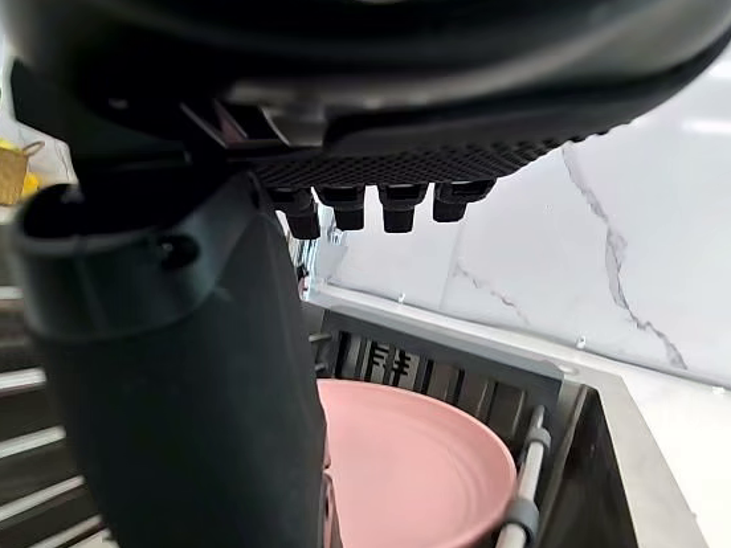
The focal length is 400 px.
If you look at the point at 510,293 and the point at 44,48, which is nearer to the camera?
the point at 44,48

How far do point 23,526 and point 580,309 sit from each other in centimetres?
46.6

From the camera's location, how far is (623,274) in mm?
416

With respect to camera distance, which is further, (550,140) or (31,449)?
(31,449)

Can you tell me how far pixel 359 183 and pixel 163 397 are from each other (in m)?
0.057

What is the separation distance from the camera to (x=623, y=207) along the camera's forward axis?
41.8 centimetres

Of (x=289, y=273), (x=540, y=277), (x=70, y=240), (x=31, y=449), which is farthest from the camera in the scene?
(x=540, y=277)

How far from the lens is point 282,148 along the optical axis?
0.064 metres

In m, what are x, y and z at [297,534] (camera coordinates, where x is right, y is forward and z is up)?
(-0.011, 0.063, -0.042)

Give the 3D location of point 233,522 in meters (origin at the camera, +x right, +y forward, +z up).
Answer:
(-0.019, 0.055, -0.035)

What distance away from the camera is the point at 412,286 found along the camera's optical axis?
519 millimetres

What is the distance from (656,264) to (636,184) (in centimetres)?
8.4

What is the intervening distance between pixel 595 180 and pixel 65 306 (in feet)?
1.594

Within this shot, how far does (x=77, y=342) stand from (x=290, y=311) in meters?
0.028

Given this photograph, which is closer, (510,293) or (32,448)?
(32,448)

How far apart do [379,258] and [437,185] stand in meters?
0.402

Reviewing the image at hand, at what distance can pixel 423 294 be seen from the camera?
1.680 feet

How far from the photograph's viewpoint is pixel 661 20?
47mm

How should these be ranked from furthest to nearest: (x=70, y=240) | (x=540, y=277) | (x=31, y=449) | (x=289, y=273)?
(x=540, y=277) → (x=31, y=449) → (x=289, y=273) → (x=70, y=240)

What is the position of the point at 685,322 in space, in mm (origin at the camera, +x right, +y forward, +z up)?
(317, 392, -48)

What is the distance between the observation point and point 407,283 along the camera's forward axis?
522mm

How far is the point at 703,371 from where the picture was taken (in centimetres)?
38.4

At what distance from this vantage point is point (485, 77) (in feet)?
0.167
